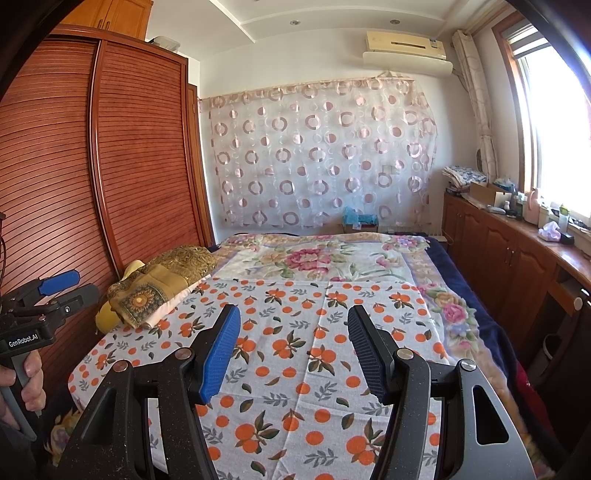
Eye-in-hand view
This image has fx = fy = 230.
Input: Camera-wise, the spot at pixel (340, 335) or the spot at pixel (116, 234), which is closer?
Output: Going with the spot at pixel (340, 335).
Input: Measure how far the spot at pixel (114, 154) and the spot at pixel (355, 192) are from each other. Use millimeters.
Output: About 1941 millimetres.
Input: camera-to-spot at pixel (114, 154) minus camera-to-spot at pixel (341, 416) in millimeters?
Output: 454 millimetres behind.
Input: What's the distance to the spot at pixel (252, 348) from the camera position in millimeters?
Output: Looks like 395 millimetres.
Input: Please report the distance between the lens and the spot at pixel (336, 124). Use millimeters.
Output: Around 1874 millimetres.
